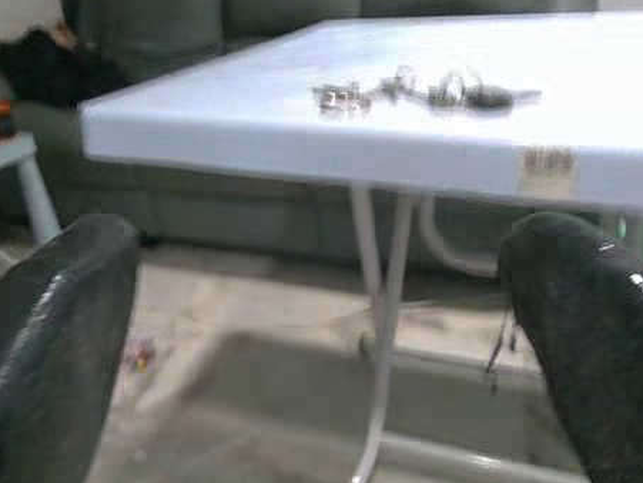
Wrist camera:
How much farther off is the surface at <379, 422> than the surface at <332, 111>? 461 millimetres
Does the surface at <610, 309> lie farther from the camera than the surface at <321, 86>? no
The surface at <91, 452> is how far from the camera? 78 millimetres
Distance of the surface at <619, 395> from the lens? 74 millimetres
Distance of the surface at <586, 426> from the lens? 82 millimetres
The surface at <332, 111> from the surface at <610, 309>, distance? 398 millimetres
